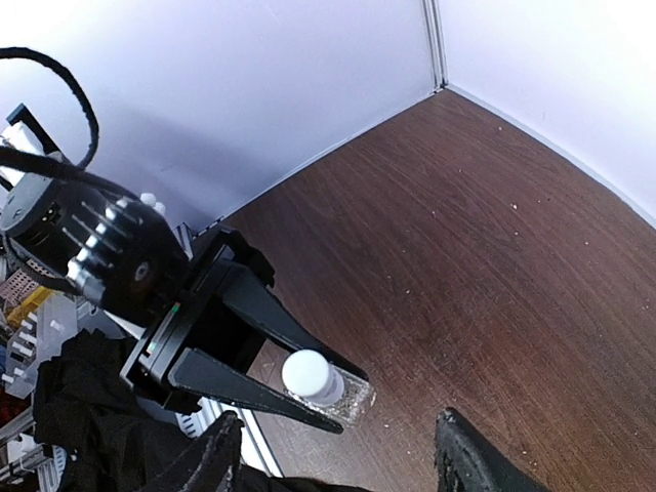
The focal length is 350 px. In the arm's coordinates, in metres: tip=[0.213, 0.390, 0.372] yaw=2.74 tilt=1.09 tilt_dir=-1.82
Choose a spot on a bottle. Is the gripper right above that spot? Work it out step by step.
Bottle: at (329, 390)
Where the gripper would land: (418, 459)
Gap right in the picture ≈ -0.010 m
Gap up in the picture ≈ 0.019 m
Picture right, in the arm's axes = (cos(yaw), sin(yaw)) = (cos(2.74), sin(2.74)) = (-0.920, 0.391)
Picture up, in the arm's axes = (-sin(yaw), cos(yaw)) = (-0.391, -0.920)
Move = gap right × picture right + gap up × picture up = -0.010 × (-0.920, 0.391) + 0.019 × (-0.391, -0.920) = (0.002, -0.021) m
Target = tip + move = (0.213, 0.390) + (0.002, -0.021) = (0.215, 0.369) m
Length of the move = √(0.002² + (-0.021)²) = 0.021 m
Lined up (within 0.02 m)? 0.021 ≥ 0.02, so no
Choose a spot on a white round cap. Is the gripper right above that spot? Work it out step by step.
White round cap: at (305, 368)
Where the gripper would land: (418, 459)
Gap right in the picture ≈ -0.016 m
Gap up in the picture ≈ 0.026 m
Picture right, in the arm's axes = (cos(yaw), sin(yaw)) = (cos(2.74), sin(2.74)) = (-0.920, 0.391)
Picture up, in the arm's axes = (-sin(yaw), cos(yaw)) = (-0.391, -0.920)
Move = gap right × picture right + gap up × picture up = -0.016 × (-0.920, 0.391) + 0.026 × (-0.391, -0.920) = (0.005, -0.030) m
Target = tip + move = (0.213, 0.390) + (0.005, -0.030) = (0.218, 0.360) m
Length of the move = √(0.005² + (-0.030)²) = 0.030 m
Lined up (within 0.02 m)? 0.030 ≥ 0.02, so no
